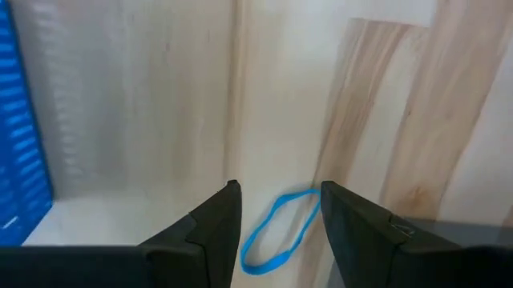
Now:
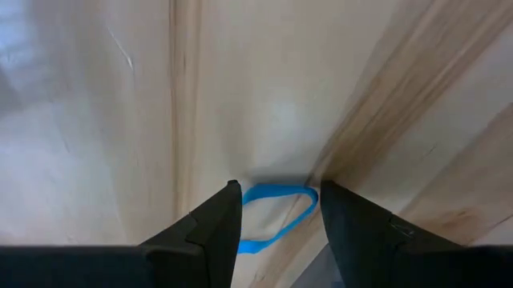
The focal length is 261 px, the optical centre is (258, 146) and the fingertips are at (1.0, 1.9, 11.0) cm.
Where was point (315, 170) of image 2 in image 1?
[316, 174]
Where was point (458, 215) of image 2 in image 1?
[416, 191]
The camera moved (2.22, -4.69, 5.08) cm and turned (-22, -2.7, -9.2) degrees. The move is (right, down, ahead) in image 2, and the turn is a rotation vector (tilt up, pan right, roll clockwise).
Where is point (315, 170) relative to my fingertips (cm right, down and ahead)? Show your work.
Match in image 1: (316, 174)
Lens distortion: small
Without the rotation = (316, 174) rotated by (22, 2.7, 9.2) degrees = (334, 82)
Parallax in y = 82 - 170 = -88 px
Pixels from centre = 82 - 146 = -64 px
Depth = (focal length * move down - pixels from centre * move ahead) / parallax = (261 * (-4.69) - (-64) * 5.08) / (-88) = (-1224.09 - (-325.12)) / (-88) = -898.97 / (-88) = 10.2 cm
Right of the camera = (x - centre x) * depth / focal length = (315 - 258) * 10.2 / 261 = 2.2 cm
Down from the camera = (y - centre y) * depth / focal length = (170 - 146) * 10.2 / 261 = 0.9 cm
From the fingertips = (right, down, depth) - fingertips = (2.2, 0.9, 10.2) - (1.0, 1.9, 11.0) = (1.2, -1.0, -0.8) cm
If I closed now, would that point be between the fingertips? maybe
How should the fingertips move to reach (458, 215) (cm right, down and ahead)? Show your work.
Match in image 1: (416, 191)
Lens distortion: small
Without the rotation = (416, 191) rotated by (22, 2.7, 9.2) degrees = (430, 116)
Parallax in y = 116 - 215 = -99 px
Pixels from centre = 116 - 146 = -30 px
Depth = (focal length * move down - pixels from centre * move ahead) / parallax = (261 * (-4.69) - (-30) * 5.08) / (-99) = (-1224.09 - (-152.4)) / (-99) = -1071.69 / (-99) = 10.8 cm
Right of the camera = (x - centre x) * depth / focal length = (458 - 258) * 10.8 / 261 = 8.3 cm
Down from the camera = (y - centre y) * depth / focal length = (215 - 146) * 10.8 / 261 = 2.9 cm
From the fingertips = (right, down, depth) - fingertips = (8.3, 2.9, 10.8) - (1.0, 1.9, 11.0) = (7.3, 1.0, -0.2) cm
If I closed now, would that point be between the fingertips? no
